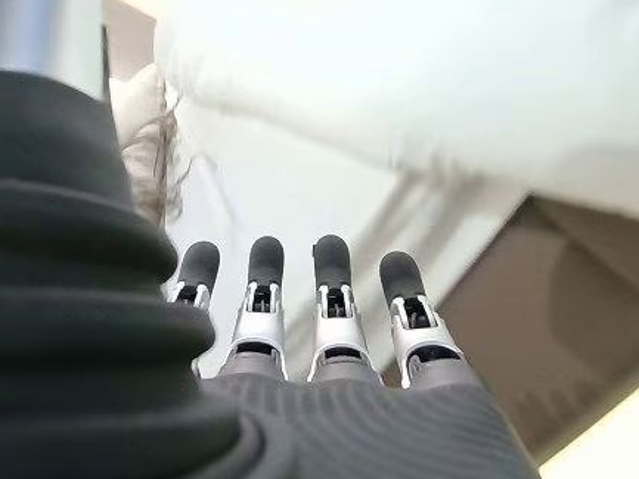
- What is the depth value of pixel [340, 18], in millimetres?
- Estimated at 540mm.
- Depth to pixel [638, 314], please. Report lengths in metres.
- Estimated at 0.500m.
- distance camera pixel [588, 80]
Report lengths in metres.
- I'd say 0.381m.
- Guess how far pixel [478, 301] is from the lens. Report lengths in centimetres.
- Roughly 59.7cm from the viewpoint.
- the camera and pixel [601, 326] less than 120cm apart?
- yes
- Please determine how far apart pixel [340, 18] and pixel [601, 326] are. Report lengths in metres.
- About 0.433m apart.
